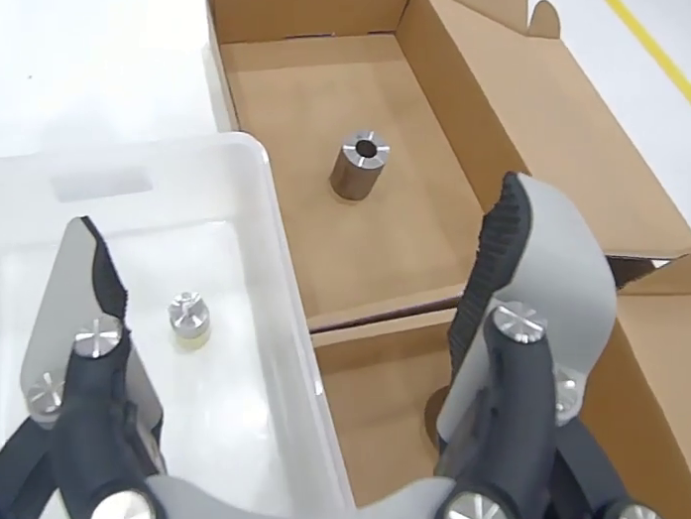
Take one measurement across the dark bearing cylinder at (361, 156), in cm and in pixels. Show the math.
Actual size ≈ 6.0 cm
Edges: (342, 197), (374, 132)
Apparent size = √((374 - 342)² + (197 - 132)²) = 72 px
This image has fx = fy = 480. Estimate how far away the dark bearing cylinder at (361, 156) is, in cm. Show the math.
Distance from the camera = focal length × actual size / apparent size = 480 × 6.0 / 72 = 40.0 cm
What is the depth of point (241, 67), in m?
0.466
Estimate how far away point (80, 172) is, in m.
0.292
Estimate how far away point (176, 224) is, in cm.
37.2
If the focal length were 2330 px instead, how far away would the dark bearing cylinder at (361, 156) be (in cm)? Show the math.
Distance from the camera = focal length × actual size / apparent size = 2330 × 6.0 / 72 = 194.2 cm
